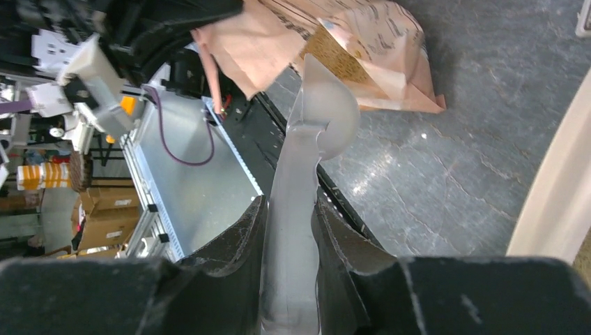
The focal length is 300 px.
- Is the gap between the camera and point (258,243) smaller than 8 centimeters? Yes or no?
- no
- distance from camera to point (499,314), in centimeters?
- Close to 3.1 centimeters.
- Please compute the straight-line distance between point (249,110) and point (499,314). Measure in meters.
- Estimated: 0.622 meters.
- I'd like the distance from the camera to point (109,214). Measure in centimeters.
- Roughly 280.5 centimeters.
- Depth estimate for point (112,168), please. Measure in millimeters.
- It's 2883 millimeters away.
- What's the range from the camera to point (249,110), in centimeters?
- 62.7 centimeters from the camera.
